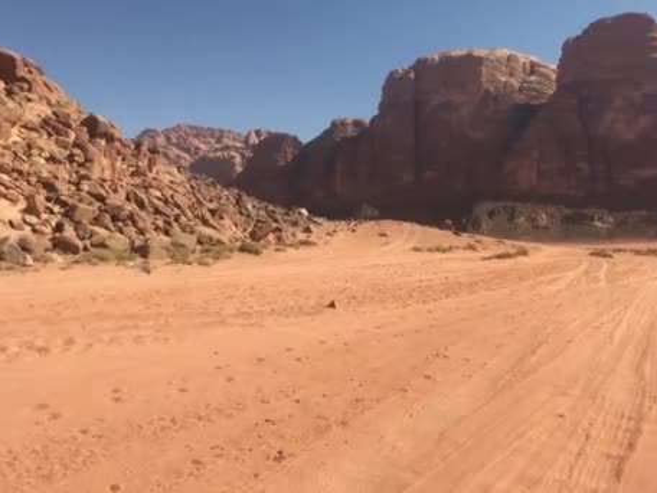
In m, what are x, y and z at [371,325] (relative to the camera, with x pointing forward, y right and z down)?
(9.62, 0.73, 1.35)

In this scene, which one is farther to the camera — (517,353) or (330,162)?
(330,162)

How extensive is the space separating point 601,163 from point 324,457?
6686cm

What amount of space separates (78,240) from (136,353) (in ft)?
33.0

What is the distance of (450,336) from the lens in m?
8.88

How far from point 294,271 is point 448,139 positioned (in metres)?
57.3

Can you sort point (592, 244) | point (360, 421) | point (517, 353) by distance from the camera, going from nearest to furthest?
point (360, 421) < point (517, 353) < point (592, 244)

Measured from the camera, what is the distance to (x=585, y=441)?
475 centimetres

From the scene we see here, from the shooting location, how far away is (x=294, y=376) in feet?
21.5

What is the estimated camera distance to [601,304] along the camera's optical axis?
1214 centimetres

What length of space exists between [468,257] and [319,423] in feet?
69.1

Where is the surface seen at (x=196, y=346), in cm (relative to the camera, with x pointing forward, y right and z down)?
(769, -182, 138)

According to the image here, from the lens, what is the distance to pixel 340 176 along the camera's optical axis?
3008 inches

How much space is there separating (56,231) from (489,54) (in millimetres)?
68363

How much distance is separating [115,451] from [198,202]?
21.3 m

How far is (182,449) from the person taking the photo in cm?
453

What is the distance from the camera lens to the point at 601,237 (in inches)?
2211

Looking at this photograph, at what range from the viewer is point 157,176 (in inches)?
982

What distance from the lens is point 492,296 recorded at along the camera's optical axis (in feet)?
43.3

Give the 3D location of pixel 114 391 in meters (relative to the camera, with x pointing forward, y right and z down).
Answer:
(5.73, -2.21, 1.49)

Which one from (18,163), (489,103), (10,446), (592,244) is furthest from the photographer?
(489,103)

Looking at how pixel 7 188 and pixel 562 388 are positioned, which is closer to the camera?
pixel 562 388

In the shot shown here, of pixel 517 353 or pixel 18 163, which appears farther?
pixel 18 163
